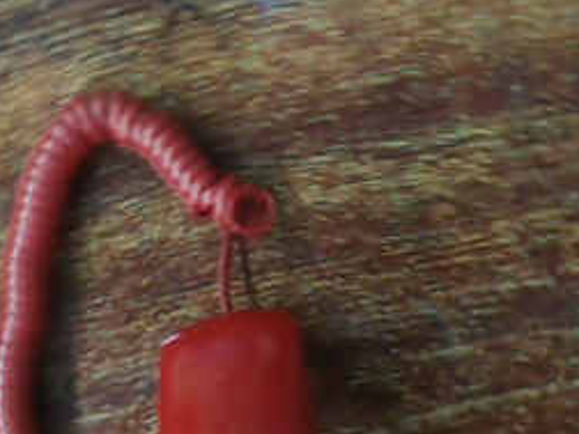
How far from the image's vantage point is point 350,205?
324 millimetres

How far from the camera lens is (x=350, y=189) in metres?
0.324

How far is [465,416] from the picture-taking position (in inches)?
12.54

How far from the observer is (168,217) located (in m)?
0.332

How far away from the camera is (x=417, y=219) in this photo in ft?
1.055

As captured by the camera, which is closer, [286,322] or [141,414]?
[286,322]

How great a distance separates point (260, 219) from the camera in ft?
1.057

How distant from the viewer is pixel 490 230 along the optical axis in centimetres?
31.9

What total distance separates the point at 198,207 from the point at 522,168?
0.099m

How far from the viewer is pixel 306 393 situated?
0.295 meters

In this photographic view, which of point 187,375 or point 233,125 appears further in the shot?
point 233,125

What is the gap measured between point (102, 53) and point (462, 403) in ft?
0.521

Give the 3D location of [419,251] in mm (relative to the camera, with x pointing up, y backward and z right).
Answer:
(-11, -321, 40)

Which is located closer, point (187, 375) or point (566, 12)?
point (187, 375)

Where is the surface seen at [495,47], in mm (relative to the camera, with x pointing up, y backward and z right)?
(51, -320, 62)

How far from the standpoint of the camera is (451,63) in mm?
322

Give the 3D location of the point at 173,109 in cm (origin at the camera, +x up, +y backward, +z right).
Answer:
(3.5, -33.2, -3.7)

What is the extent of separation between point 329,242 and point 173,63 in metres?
0.076

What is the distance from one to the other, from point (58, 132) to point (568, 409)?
17.7cm

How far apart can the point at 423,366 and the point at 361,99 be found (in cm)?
8.5

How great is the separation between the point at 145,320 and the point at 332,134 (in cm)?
8.4
